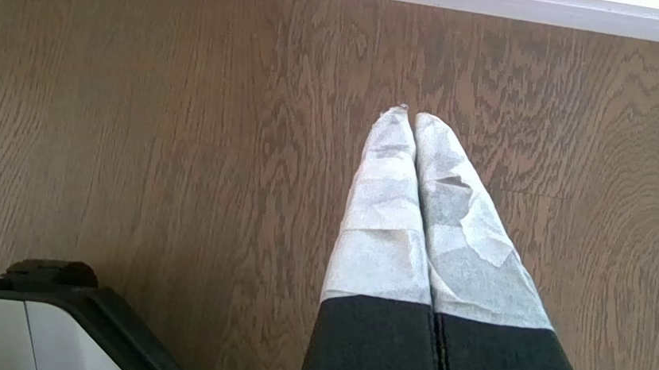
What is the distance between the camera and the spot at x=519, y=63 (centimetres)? Its depth is about 61.6 centimetres.
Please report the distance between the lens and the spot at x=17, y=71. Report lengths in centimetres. Estimated at 65.5 centimetres.
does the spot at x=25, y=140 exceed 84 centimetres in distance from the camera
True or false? False.
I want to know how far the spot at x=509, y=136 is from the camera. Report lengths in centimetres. About 61.2 centimetres from the camera.
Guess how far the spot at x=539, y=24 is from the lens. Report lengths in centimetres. The depth is 61.7 centimetres.
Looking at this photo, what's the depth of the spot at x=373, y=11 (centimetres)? About 63.1 centimetres.
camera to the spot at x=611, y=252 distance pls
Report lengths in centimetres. It's roughly 60.2 centimetres from the lens.
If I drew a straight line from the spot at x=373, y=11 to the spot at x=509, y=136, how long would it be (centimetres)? 23.1 centimetres
